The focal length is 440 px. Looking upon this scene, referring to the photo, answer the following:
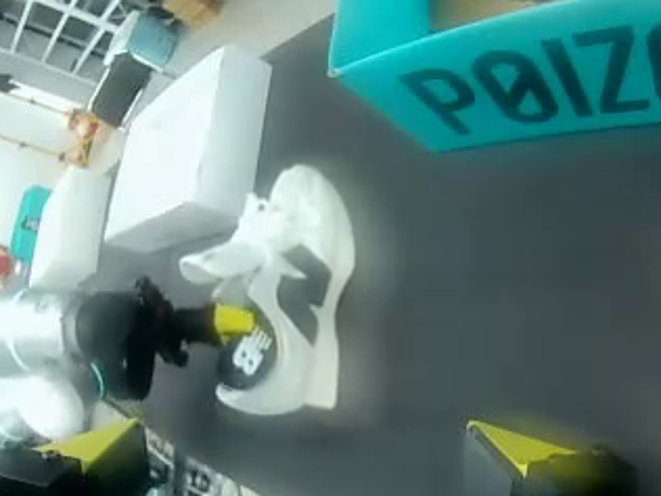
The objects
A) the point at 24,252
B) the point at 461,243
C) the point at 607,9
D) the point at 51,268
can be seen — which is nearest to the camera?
the point at 607,9

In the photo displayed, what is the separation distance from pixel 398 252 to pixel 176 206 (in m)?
0.337

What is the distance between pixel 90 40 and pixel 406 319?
4.790m

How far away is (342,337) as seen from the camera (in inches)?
18.73

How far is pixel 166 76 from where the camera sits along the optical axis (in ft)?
5.424

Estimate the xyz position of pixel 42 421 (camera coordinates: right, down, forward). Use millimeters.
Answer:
(-326, 195, 397)

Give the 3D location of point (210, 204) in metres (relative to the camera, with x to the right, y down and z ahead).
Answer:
(-0.167, -0.062, 0.597)

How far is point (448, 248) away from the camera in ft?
1.359

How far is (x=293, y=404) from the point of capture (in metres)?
0.423

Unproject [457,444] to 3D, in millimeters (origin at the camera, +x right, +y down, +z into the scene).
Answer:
(114, 173, 355)

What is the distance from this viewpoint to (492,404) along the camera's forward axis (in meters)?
0.344

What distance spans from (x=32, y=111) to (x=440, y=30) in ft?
15.625

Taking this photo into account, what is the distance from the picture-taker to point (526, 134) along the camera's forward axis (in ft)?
1.223

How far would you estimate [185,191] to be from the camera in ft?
1.970

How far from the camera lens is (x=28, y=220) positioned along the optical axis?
5.211ft

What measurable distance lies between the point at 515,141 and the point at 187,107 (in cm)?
52.1

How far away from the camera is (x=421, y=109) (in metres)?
0.373

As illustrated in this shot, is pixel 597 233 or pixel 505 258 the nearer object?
pixel 597 233

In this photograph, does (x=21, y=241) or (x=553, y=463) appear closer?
(x=553, y=463)

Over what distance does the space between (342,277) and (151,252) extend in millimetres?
550

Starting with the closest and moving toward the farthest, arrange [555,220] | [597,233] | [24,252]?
[597,233], [555,220], [24,252]

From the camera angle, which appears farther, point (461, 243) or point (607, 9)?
point (461, 243)

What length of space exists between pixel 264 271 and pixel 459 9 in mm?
381
